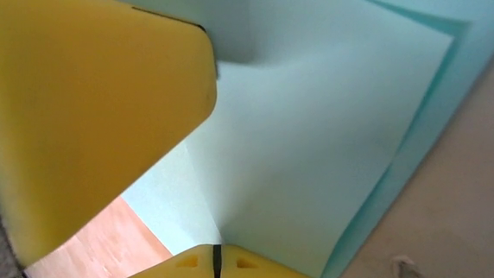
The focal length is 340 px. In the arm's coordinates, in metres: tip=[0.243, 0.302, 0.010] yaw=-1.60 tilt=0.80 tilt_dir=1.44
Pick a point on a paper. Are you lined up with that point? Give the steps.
Paper: at (331, 139)
Where the gripper would land if lowered straight down: (226, 258)
Gap right in the picture: about 0.027 m
Gap up in the picture: about 0.043 m
Picture right, in the arm's axes = (cos(yaw), sin(yaw)) = (cos(-1.60), sin(-1.60)) = (-0.029, -1.000)
Picture up, in the arm's axes = (-sin(yaw), cos(yaw)) = (1.000, -0.029)
Move = gap right * picture right + gap up * picture up = 0.027 * (-0.029, -1.000) + 0.043 * (1.000, -0.029) = (0.042, -0.028) m
New position = tip + move = (0.243, 0.302) + (0.042, -0.028) = (0.285, 0.274) m
Length of the move = sqrt(0.042^2 + (-0.028)^2) = 0.050 m
Lined up (within 0.02 m)? 0.050 >= 0.02, so no
